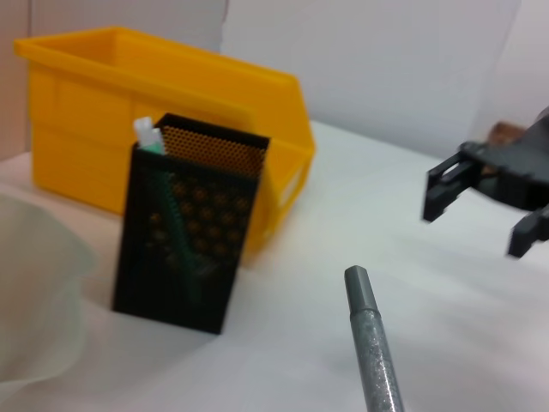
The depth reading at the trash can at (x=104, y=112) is 15.2 in.
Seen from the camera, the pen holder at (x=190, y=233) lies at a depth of 11.8 in.
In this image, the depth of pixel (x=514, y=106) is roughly 100.4 in.
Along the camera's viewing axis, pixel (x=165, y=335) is 12.6 in out.
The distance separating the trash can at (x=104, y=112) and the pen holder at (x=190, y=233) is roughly 5.6 in.
